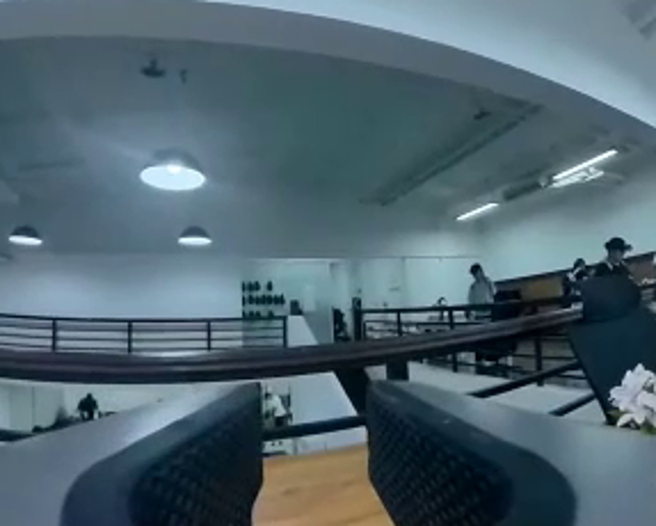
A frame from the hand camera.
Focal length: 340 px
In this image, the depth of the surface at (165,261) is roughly 578 centimetres.
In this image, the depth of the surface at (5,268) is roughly 479 centimetres.
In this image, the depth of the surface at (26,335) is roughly 499 centimetres.
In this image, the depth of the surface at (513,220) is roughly 622 centimetres.
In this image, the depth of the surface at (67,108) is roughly 289 centimetres.
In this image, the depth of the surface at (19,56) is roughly 208 centimetres.
